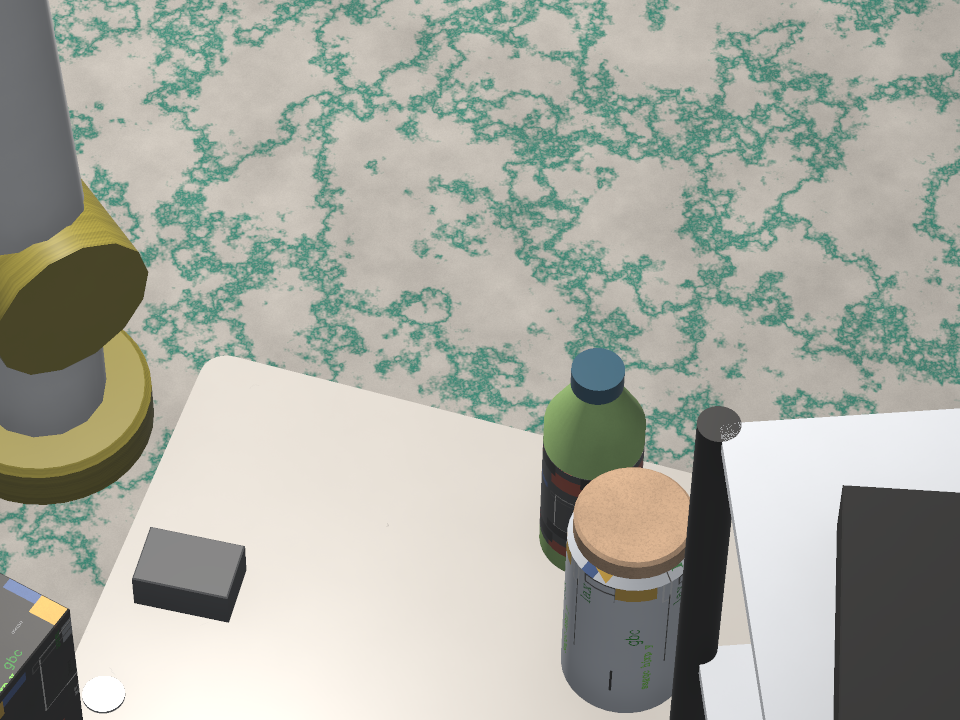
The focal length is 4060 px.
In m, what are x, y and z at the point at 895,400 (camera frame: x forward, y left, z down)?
(2.446, -0.251, 0.024)

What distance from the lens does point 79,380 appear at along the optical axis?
235.2cm

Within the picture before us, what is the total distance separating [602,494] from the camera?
221.4 cm

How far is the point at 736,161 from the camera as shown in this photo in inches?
100.76

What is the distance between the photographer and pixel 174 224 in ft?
8.275

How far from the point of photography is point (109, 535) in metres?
2.378

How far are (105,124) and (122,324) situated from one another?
0.295 m

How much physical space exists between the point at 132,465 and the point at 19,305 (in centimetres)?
19.4

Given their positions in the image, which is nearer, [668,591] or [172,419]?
[668,591]

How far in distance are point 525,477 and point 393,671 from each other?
15.7 cm

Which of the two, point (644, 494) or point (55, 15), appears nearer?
point (644, 494)

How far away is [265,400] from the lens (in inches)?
95.93

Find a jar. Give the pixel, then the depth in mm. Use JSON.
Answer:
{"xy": [624, 589], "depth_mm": 2200}

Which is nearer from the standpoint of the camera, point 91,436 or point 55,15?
point 91,436

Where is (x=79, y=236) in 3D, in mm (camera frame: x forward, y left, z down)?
(2243, 222, -68)

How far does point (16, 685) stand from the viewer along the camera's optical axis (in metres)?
2.123

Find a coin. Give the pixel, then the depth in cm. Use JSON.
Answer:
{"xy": [103, 694], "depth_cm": 230.5}

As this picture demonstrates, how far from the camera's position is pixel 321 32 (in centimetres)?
262.1

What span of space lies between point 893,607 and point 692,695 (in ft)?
0.958
